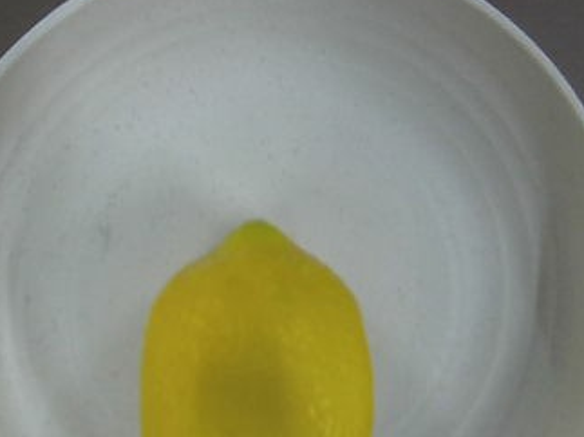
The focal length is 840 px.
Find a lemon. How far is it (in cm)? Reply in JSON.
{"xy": [257, 410], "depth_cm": 18.9}
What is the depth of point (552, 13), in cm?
24.6
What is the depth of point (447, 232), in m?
0.247
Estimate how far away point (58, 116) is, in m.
0.228
